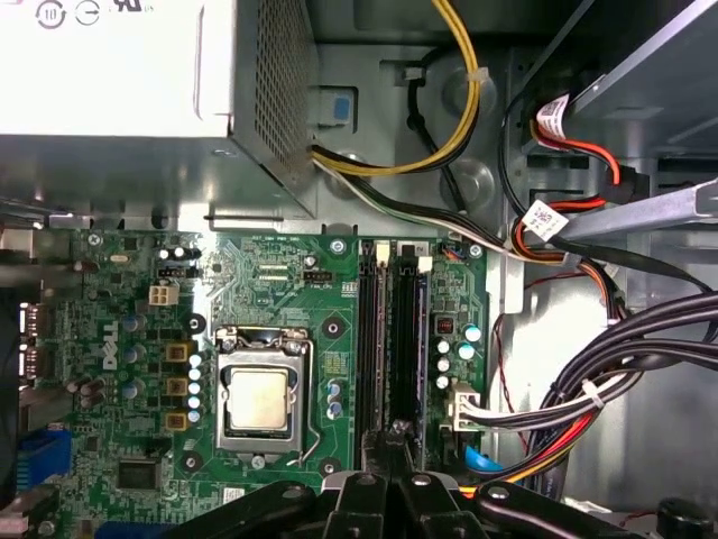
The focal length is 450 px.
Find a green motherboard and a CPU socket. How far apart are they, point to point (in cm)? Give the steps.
Green motherboard: pixel (128, 334), depth ≈ 24.2 cm
CPU socket: pixel (263, 362), depth ≈ 23.4 cm
Offset across the image ≈ 7.7 cm
Depth offset = 24.2 − 23.4 = 0.8 cm
Total distance = √(offset across the image² + depth offset²) = √(7.7² + 0.8²) = 7.7 cm
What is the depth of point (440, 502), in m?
0.10
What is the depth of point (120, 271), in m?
0.24
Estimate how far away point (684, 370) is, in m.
0.25
